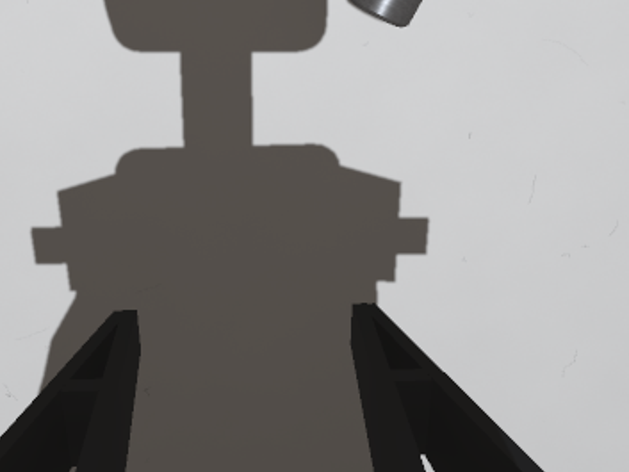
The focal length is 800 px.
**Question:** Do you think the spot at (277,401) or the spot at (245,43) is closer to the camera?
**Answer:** Pretty sure it's the spot at (245,43).

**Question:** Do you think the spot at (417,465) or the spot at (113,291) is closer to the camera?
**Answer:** Pretty sure it's the spot at (417,465).

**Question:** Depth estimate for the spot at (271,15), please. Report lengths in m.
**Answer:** Roughly 0.187 m from the viewpoint.

